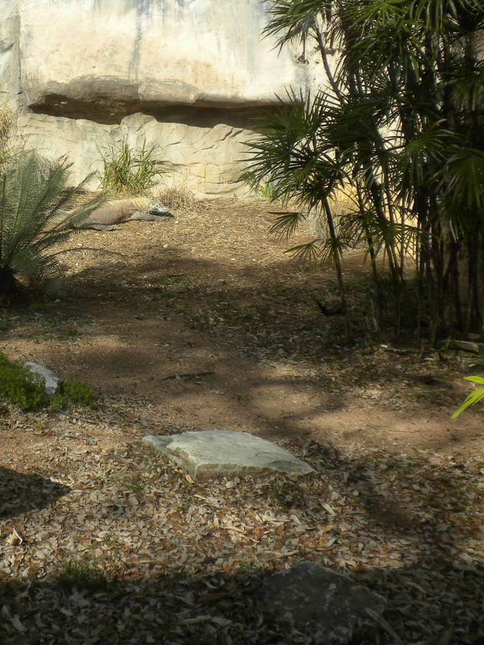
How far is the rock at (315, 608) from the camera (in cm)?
322.3
